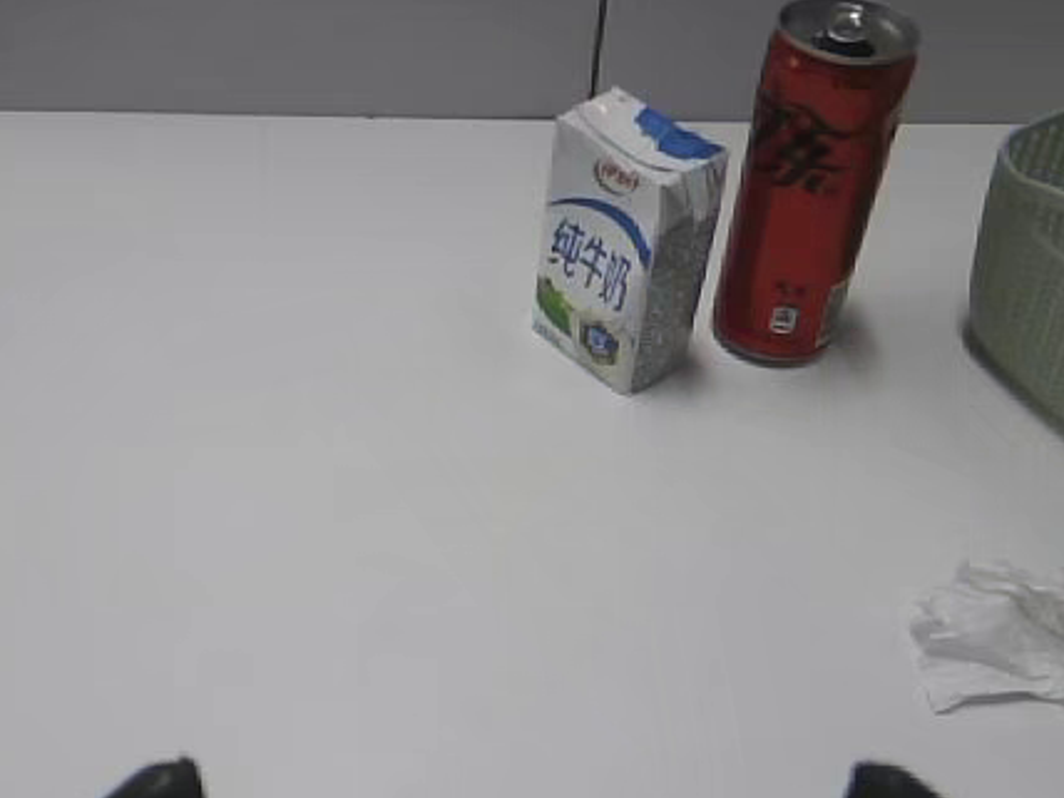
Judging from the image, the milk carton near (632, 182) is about 0.11 m long.
